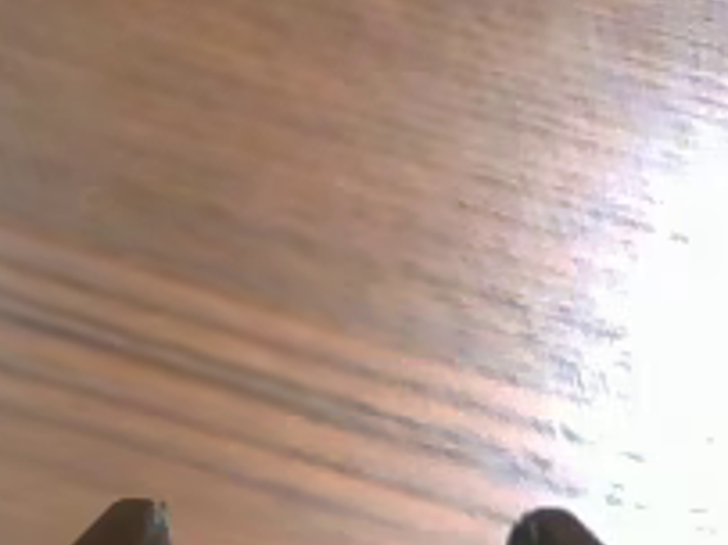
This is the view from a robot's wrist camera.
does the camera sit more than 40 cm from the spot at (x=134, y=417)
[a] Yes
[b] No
[b]
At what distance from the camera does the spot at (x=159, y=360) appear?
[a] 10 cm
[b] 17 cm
[b]
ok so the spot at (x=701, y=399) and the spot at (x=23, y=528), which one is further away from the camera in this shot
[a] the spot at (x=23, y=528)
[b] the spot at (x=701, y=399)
[a]
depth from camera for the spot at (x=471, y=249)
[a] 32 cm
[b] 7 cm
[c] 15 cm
[c]
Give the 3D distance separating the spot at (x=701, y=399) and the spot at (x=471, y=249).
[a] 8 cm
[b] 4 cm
[b]
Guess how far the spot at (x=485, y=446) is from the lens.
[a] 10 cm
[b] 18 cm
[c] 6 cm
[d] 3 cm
[b]
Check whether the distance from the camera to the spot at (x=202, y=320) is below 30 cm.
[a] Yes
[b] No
[a]
